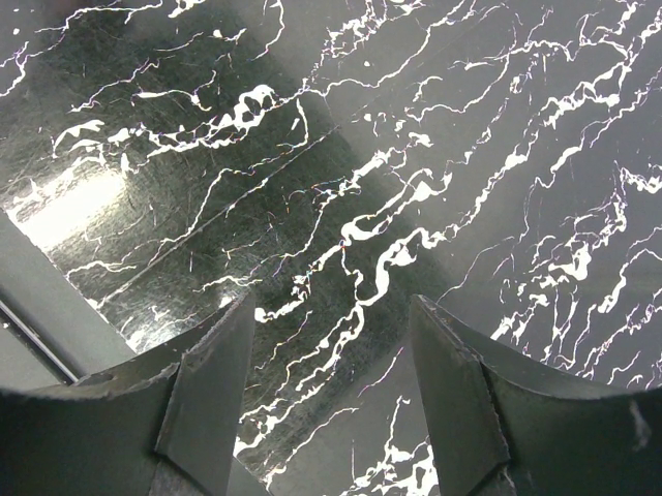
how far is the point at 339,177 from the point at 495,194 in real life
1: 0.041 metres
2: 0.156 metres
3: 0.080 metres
2: 0.156 metres
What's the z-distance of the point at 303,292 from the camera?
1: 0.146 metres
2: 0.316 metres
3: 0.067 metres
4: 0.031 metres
2: 0.316 metres
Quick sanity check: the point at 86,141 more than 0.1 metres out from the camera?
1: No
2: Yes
2: Yes
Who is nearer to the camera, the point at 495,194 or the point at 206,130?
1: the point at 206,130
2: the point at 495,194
1: the point at 206,130
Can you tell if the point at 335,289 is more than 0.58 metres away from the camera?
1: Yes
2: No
2: No
